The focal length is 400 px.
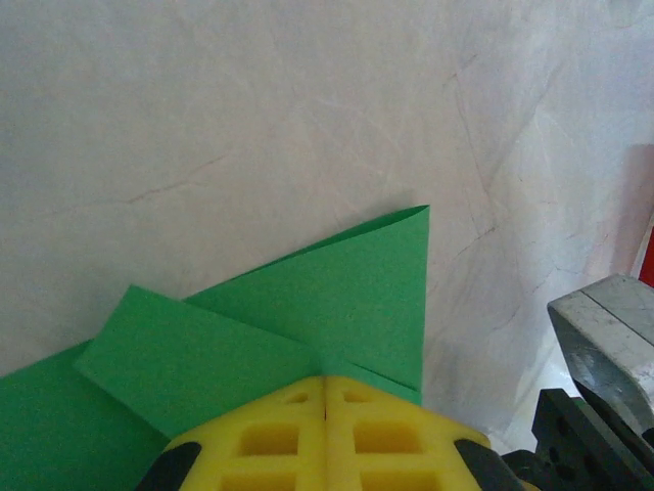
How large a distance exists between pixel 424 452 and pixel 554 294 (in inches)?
7.10

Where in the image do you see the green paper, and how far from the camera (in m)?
(337, 297), 0.089 m

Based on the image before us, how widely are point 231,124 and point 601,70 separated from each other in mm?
193

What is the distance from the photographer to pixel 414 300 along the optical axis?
0.11 meters

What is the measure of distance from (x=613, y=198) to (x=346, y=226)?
0.24 m

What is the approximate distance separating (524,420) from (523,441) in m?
0.02

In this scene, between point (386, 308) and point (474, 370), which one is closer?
point (386, 308)

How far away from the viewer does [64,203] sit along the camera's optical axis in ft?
0.17

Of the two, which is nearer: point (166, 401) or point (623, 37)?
point (166, 401)

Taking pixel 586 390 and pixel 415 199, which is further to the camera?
pixel 586 390

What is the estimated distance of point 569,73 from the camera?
156 mm

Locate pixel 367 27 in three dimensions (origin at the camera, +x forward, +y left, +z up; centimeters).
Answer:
(7.9, -0.9, 4.4)

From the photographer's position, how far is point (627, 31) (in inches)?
7.63

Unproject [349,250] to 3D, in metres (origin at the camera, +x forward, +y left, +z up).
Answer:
(0.088, -0.006, -0.001)

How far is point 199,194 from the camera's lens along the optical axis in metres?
0.06

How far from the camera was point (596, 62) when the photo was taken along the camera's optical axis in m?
0.17

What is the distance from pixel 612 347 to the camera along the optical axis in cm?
9.9

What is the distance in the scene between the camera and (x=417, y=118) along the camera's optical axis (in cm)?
9.7
